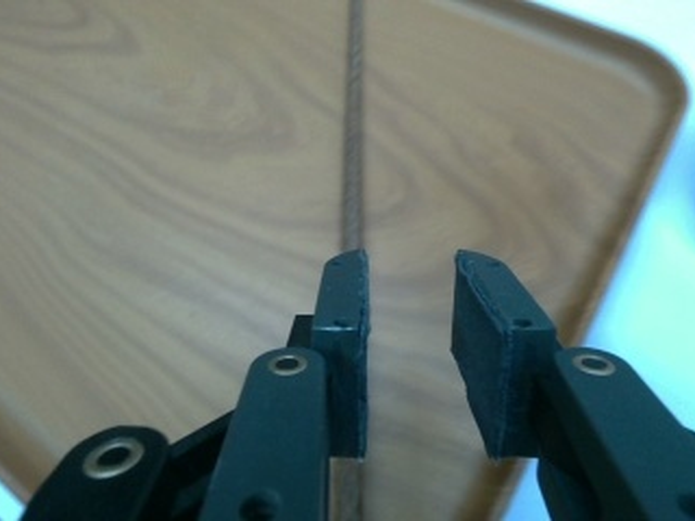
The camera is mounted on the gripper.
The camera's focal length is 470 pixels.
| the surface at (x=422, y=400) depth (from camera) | 135 mm |
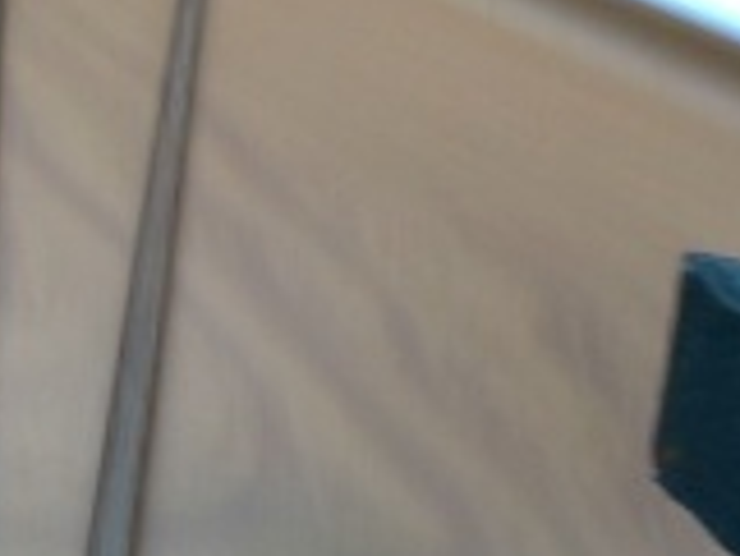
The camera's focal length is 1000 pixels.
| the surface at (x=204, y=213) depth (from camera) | 175 mm |
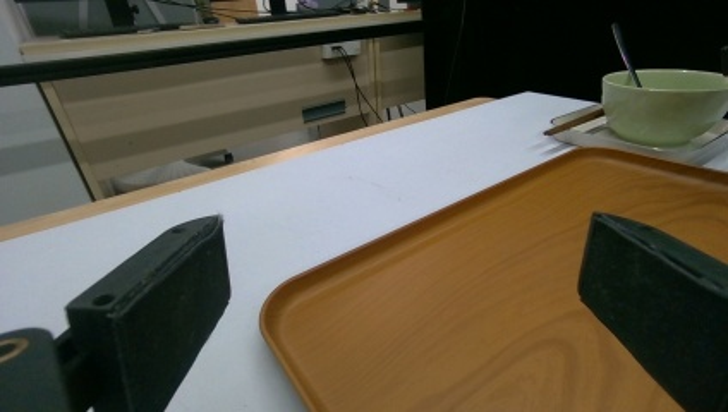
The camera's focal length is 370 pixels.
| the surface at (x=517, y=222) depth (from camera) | 283 mm |
